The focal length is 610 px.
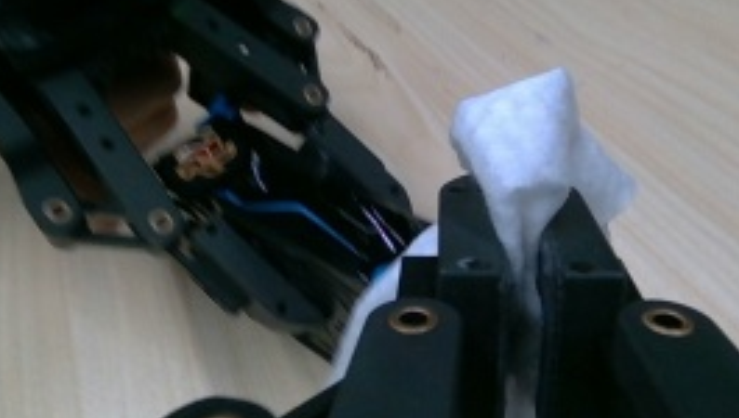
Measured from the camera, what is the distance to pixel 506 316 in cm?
7.8

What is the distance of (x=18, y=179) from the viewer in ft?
0.495

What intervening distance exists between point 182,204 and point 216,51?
4.4cm

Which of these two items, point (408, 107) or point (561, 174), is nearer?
point (561, 174)

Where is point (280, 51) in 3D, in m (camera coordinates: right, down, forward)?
(-0.026, -0.048, 0.185)

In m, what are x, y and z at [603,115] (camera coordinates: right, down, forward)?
(0.102, -0.041, 0.253)

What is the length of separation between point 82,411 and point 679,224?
0.668 ft

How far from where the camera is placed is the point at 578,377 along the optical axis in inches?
2.91

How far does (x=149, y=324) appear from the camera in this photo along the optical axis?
0.706ft

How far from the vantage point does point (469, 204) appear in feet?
0.305

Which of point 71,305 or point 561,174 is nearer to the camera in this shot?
point 561,174

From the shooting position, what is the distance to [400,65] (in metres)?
0.303

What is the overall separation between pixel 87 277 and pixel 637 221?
0.200m

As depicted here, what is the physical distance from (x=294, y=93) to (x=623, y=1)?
0.231 meters

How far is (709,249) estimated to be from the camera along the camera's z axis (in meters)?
0.195

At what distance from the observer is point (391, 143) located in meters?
0.262

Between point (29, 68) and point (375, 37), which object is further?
point (375, 37)

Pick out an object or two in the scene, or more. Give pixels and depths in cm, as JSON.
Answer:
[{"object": "wet wipe", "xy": [531, 151], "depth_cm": 8.8}]
